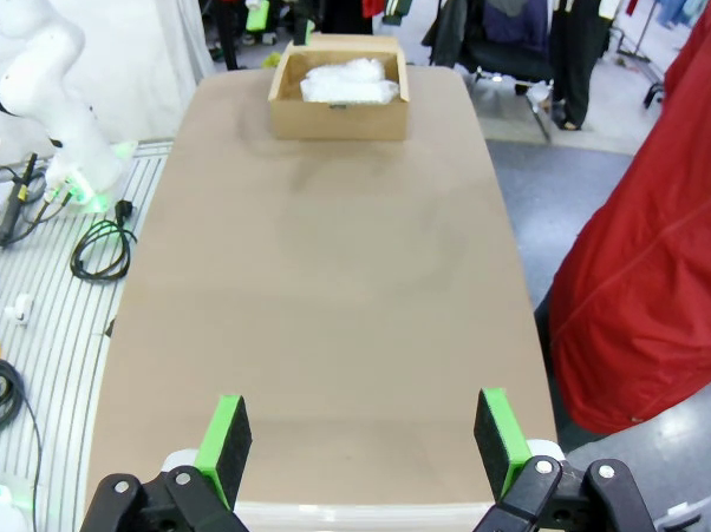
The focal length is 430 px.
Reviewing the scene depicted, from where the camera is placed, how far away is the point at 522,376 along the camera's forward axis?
1.691ft

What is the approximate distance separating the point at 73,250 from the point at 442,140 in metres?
0.80

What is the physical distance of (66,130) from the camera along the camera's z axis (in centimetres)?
71.8

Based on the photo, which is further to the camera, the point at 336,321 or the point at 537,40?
the point at 537,40

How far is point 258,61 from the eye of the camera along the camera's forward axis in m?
2.50

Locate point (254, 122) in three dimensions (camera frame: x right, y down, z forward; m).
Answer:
(-0.198, -0.284, 0.801)

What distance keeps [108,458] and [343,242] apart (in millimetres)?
447

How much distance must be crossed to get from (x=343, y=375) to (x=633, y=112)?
3.03 meters

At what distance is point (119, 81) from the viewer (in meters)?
1.69

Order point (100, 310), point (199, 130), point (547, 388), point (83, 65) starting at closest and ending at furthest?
point (547, 388) < point (100, 310) < point (199, 130) < point (83, 65)

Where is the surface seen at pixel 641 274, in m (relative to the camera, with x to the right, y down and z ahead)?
(0.367, 0.007, 0.468)

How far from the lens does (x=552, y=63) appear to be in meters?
2.08

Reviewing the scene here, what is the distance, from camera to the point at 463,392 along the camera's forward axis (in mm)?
506

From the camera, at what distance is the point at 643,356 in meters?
0.47

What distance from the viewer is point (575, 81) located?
206.0cm

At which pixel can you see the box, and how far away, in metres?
(338, 120), 0.728 metres

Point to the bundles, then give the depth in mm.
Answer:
(350,81), 778 mm

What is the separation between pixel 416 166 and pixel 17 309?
0.83m

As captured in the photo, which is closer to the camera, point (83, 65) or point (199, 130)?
point (199, 130)
